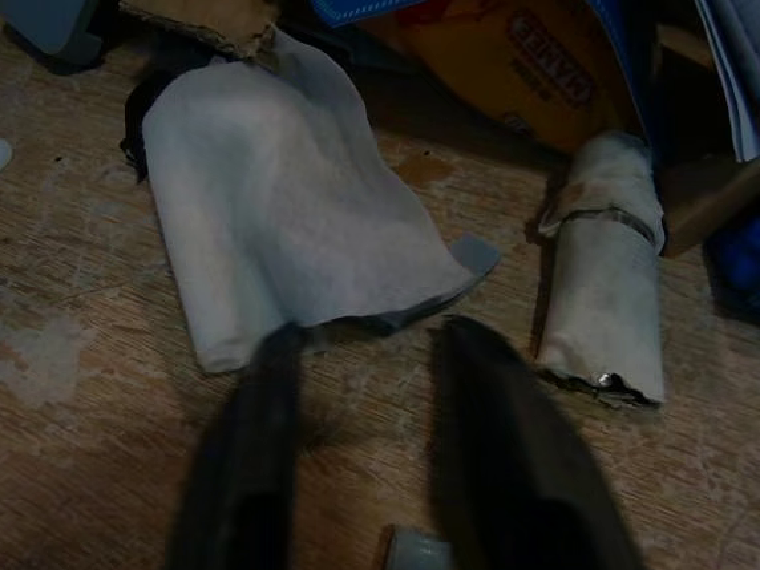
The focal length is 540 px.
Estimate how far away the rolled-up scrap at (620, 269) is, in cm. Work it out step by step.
Physical size ≈ 2.5 cm
Edges: (553, 268), (658, 270)
Apparent size = √((658 - 553)² + (270 - 268)²) = 105 px
Distance from the camera = focal length × physical size / apparent size = 540 × 2.5 / 105 = 12.9 cm
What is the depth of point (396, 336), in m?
0.136
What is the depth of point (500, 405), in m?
0.081
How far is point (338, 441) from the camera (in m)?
0.121
